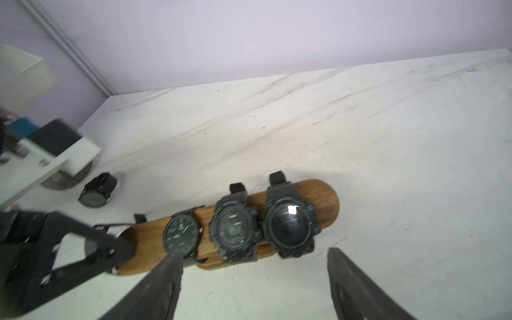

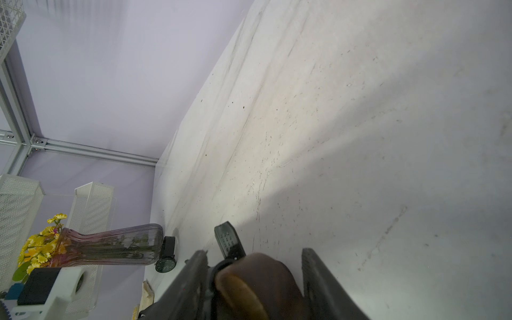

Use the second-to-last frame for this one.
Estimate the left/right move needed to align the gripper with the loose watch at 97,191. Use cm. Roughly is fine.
Around 30 cm to the left.
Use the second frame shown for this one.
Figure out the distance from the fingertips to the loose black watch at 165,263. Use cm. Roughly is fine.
Approximately 39 cm.
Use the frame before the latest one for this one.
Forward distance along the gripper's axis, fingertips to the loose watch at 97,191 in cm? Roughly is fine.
Roughly 22 cm ahead of the tips.
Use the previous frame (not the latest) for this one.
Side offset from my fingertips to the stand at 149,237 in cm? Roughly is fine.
Best guess: 12 cm to the left.
